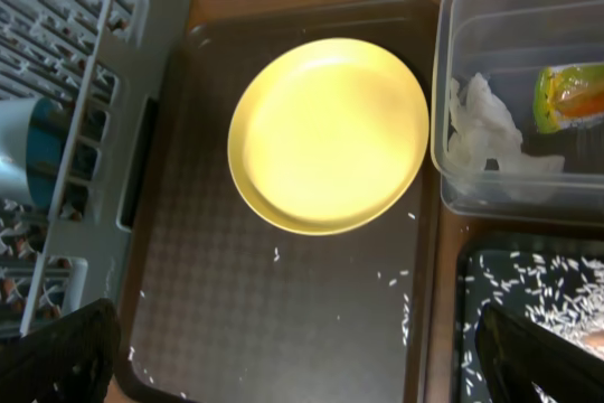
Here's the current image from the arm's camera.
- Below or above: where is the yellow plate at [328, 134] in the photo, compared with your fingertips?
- above
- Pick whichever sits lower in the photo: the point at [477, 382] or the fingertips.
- the point at [477, 382]
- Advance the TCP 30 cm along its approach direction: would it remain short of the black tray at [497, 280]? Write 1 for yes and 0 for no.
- 0
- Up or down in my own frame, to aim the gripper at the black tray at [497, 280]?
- down
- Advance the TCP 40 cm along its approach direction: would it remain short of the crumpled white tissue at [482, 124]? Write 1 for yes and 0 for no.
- 0
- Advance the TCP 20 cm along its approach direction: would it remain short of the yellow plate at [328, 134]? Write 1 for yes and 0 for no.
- 1
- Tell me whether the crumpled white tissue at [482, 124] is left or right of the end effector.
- right
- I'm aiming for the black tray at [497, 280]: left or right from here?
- right
